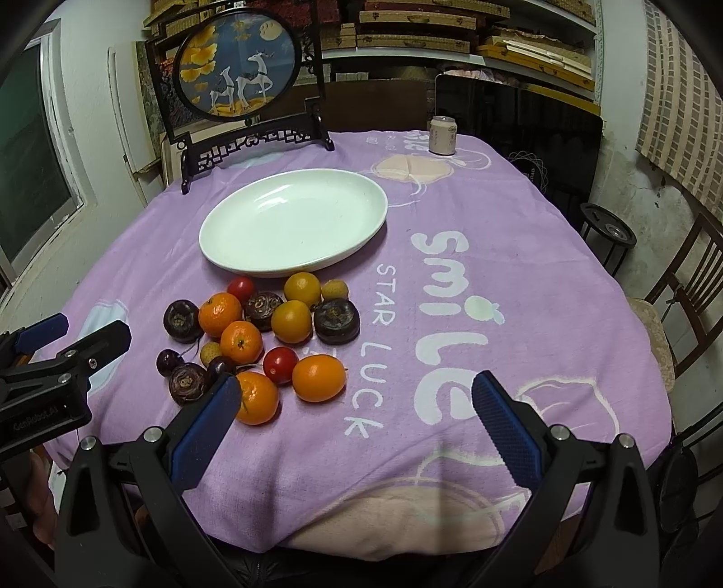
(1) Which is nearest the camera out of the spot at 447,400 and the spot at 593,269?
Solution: the spot at 447,400
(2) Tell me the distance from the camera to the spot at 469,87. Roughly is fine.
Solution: approximately 90 cm
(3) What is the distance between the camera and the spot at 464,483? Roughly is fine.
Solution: approximately 14 cm
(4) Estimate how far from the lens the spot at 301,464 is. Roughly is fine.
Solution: approximately 16 cm
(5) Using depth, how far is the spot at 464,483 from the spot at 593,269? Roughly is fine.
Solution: approximately 32 cm
